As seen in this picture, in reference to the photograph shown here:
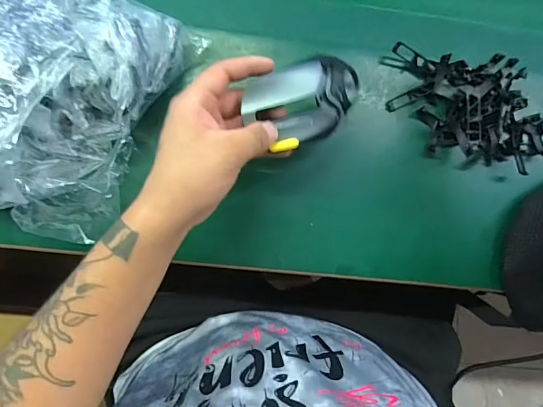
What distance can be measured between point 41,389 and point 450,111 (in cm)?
44.7

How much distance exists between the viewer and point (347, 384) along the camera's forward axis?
33.8 cm

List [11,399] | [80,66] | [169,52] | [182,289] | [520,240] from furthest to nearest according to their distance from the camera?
[182,289]
[520,240]
[169,52]
[80,66]
[11,399]

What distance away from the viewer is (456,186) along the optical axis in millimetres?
439

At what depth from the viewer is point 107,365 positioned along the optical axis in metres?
0.314

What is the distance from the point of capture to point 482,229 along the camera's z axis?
43.6cm

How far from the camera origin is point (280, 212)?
42.1 centimetres

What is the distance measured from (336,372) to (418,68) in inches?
12.81

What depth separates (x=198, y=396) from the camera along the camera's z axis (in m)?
0.316

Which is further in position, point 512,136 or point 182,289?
point 182,289

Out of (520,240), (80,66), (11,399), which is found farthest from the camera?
(520,240)

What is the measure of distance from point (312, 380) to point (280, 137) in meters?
0.204

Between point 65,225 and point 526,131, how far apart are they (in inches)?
19.56

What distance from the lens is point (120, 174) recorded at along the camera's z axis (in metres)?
0.360

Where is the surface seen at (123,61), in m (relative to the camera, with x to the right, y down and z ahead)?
(-0.126, -0.121, 0.335)

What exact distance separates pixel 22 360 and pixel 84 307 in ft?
0.184

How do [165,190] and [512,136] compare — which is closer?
[165,190]

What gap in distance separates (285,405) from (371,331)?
0.973 ft

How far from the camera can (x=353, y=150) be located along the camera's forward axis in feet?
1.399

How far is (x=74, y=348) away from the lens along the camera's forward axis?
285mm

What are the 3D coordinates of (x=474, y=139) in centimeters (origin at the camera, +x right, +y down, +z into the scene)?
(21.0, -6.6, 40.5)

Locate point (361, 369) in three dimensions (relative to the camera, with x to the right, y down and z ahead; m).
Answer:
(0.084, 0.155, 0.365)
